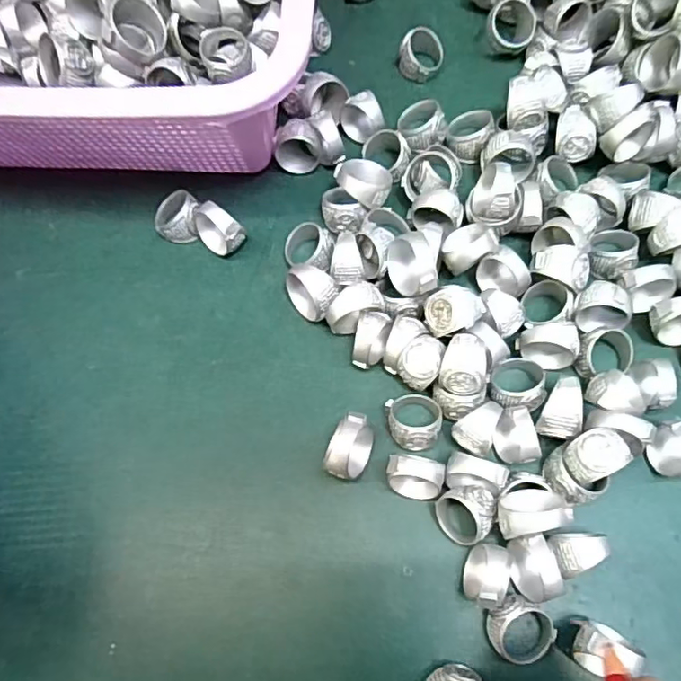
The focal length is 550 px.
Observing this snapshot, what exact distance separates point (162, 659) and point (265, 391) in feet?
0.42

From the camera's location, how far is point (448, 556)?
0.23 m

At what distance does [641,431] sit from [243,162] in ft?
0.75

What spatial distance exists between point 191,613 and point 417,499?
0.11m

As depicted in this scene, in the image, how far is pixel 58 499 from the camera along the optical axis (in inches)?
10.16

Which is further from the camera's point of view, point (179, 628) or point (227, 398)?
point (227, 398)

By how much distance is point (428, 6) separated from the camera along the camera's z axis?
36.0 cm

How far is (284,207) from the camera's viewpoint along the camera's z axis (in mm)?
312

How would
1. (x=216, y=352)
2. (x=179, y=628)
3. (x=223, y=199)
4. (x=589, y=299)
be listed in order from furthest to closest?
(x=223, y=199), (x=216, y=352), (x=589, y=299), (x=179, y=628)

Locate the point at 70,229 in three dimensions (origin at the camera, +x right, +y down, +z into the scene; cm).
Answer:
(-14.3, -5.5, 31.6)

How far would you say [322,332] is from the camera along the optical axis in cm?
27.9

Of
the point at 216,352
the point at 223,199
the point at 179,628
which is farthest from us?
the point at 223,199

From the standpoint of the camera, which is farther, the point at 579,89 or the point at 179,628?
the point at 579,89

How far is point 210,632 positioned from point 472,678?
0.11 m

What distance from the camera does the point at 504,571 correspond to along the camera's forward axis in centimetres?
22.3

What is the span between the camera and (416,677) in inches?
8.37

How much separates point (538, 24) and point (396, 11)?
85 mm

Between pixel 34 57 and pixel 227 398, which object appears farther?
pixel 34 57

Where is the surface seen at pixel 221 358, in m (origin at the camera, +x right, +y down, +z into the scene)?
(-0.058, 0.012, 0.281)

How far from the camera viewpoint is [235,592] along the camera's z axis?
0.763 feet

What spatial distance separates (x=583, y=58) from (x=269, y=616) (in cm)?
31.7

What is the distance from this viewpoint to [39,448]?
0.886ft

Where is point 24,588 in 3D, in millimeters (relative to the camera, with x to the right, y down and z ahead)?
(-140, 112, 240)
